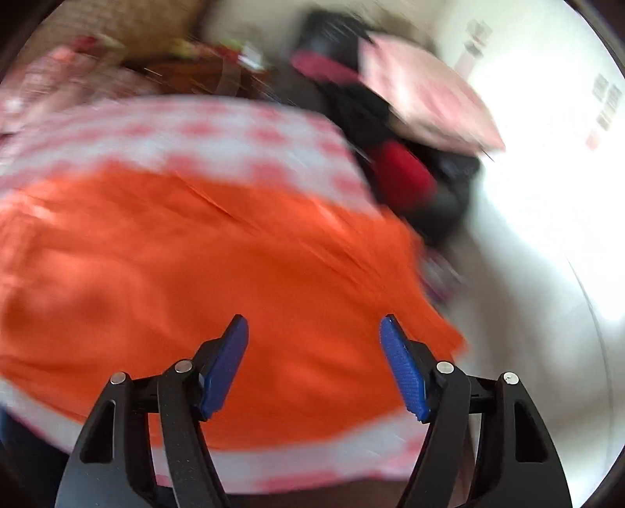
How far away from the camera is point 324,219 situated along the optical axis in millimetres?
221

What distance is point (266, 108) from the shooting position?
437 mm

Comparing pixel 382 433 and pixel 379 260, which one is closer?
pixel 382 433

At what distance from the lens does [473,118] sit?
24.76 inches

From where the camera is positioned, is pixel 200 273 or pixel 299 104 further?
pixel 299 104

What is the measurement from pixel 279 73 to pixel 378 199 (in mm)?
725

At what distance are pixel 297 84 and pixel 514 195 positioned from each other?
913 mm

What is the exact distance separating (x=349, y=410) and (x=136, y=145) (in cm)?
41.5

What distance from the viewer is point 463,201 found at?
0.838m

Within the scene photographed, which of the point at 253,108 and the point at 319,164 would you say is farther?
the point at 253,108

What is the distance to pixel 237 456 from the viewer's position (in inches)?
4.42

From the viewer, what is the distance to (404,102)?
0.617 meters

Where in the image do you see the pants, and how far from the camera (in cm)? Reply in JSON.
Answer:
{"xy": [195, 265], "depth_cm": 16.8}

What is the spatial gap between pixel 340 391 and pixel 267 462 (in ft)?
0.238

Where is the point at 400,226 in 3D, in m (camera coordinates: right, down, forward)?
(0.084, -0.032, 0.222)

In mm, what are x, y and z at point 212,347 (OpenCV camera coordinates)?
(-39, 34, 83)

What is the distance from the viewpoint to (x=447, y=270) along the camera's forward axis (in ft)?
2.784

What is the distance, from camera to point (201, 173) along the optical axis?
0.254 m
